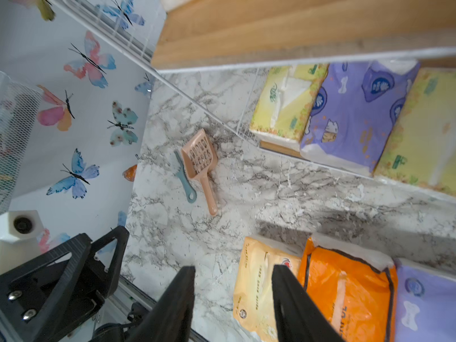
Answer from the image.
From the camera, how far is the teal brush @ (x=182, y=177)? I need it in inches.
19 inches
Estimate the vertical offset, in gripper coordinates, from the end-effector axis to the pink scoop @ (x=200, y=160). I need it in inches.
down by 4 inches
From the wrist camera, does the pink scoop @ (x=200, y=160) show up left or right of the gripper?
left
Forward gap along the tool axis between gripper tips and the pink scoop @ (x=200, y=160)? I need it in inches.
14 inches
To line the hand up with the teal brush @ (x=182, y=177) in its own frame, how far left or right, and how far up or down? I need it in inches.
left by 5 inches and down by 6 inches
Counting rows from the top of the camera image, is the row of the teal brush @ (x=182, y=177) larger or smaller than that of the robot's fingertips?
smaller
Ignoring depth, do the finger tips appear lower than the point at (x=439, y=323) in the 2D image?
no
